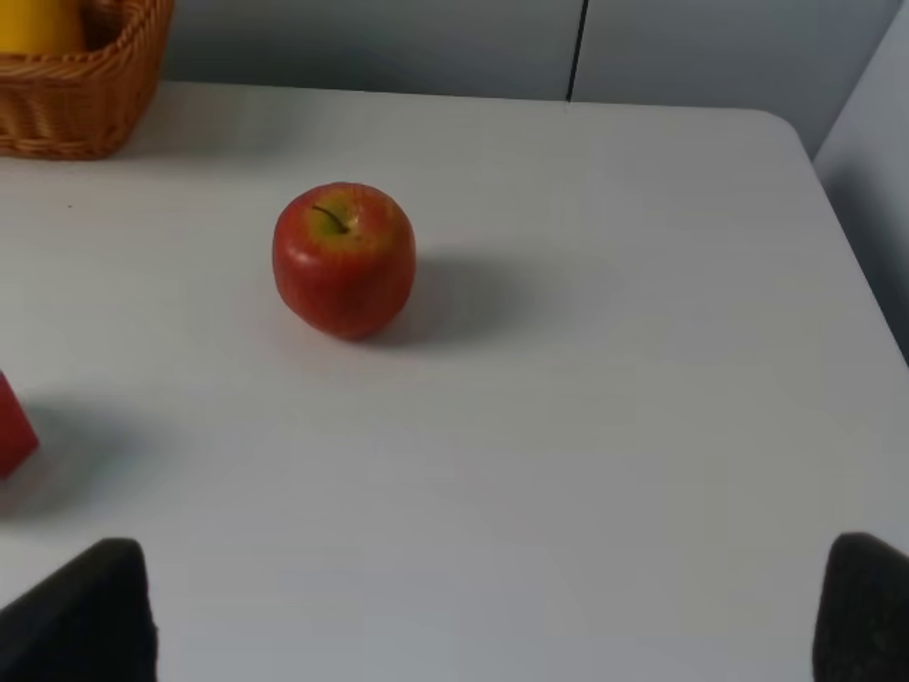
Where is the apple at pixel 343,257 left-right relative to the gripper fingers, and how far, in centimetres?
left 5 cm

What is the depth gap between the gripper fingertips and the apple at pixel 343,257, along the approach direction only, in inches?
approx. 13 in

